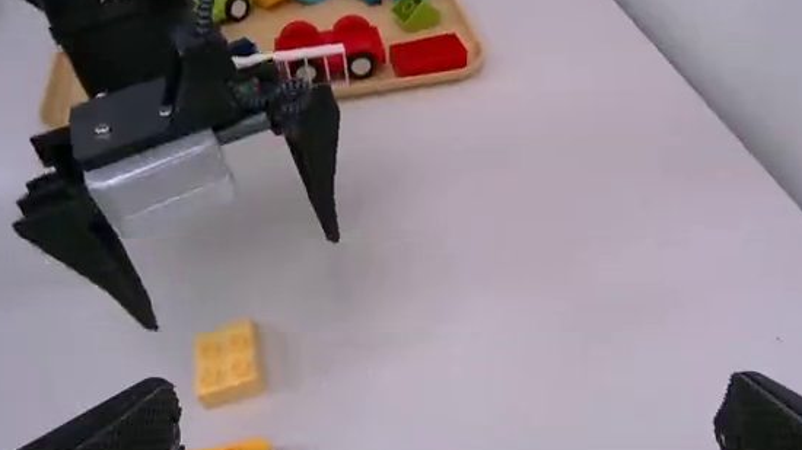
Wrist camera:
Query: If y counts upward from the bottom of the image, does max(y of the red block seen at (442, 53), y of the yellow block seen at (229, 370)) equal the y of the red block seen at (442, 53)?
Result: yes
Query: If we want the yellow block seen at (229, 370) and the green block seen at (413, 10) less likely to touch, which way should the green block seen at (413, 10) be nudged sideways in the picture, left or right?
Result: right
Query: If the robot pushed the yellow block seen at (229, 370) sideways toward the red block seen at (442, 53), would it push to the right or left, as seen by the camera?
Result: right
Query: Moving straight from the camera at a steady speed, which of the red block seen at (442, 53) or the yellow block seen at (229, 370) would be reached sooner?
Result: the yellow block
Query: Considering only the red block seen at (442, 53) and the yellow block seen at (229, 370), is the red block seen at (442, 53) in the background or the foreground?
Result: the background
